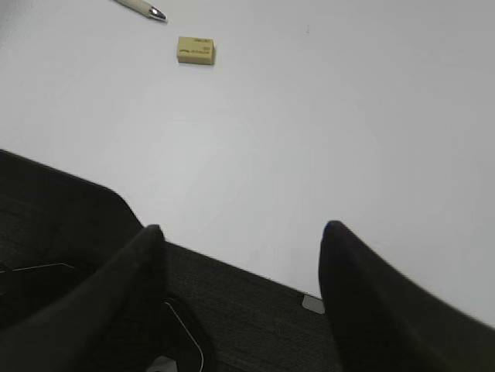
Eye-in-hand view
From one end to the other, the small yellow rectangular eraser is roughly 3.3 centimeters.
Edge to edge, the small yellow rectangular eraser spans 2.3 centimeters.
